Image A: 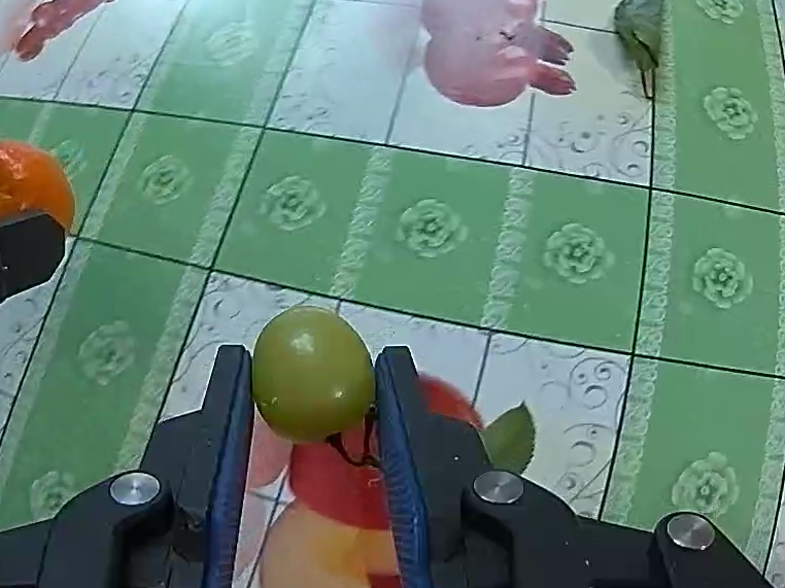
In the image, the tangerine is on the left.
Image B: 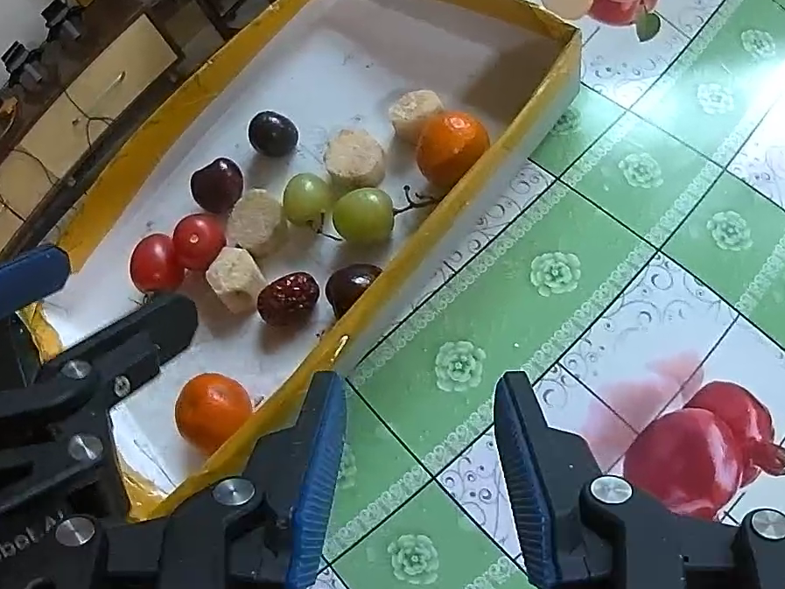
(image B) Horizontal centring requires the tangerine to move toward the right.
